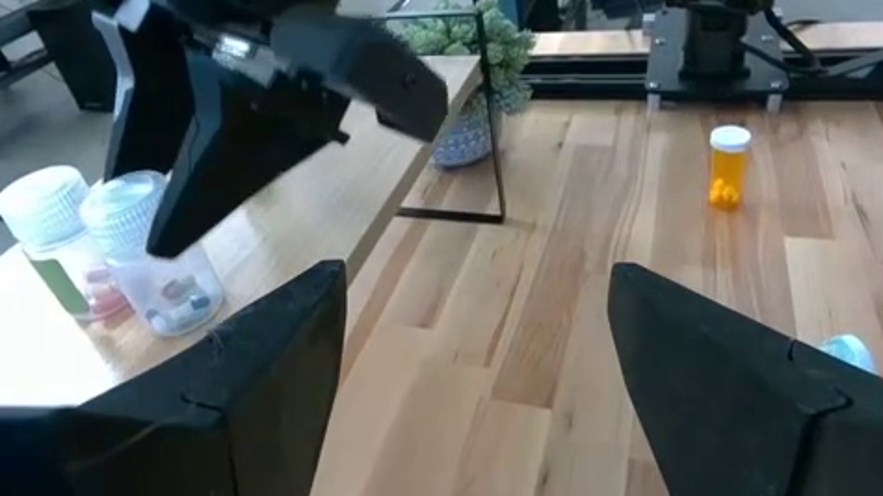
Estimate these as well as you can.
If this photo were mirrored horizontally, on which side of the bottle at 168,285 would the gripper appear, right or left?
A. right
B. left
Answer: B.
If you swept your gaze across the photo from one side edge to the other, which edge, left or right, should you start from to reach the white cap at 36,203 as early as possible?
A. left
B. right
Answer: A.
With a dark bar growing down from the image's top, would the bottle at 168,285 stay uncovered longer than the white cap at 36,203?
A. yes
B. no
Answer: A.
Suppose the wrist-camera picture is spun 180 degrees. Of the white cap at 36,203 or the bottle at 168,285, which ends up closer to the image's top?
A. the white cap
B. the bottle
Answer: B.
